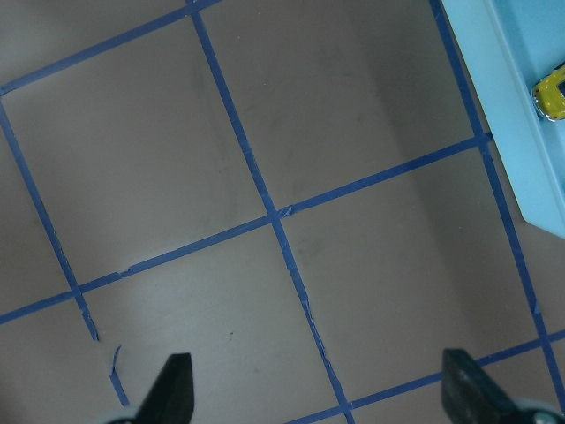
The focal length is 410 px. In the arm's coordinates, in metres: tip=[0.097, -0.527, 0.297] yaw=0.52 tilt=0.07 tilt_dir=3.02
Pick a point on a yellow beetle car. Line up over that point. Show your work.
Yellow beetle car: at (548, 93)
Spot straight below the gripper: (310, 249)
Gap right in the picture ~ 0.238 m
Gap up in the picture ~ 0.160 m
Picture right, in the arm's axes = (cos(yaw), sin(yaw)) = (cos(0.52), sin(0.52)) = (0.868, 0.497)
Picture up, in the arm's axes = (-sin(yaw), cos(yaw)) = (-0.497, 0.868)
Move = gap right * picture right + gap up * picture up = 0.238 * (0.868, 0.497) + 0.160 * (-0.497, 0.868) = (0.127, 0.257) m
Goal = tip + move = (0.097, -0.527) + (0.127, 0.257) = (0.224, -0.270) m
Distance to move = sqrt(0.127**2 + 0.257**2) = 0.287 m
Already lined up (within 0.02 m)? 0.287 >= 0.02, so no
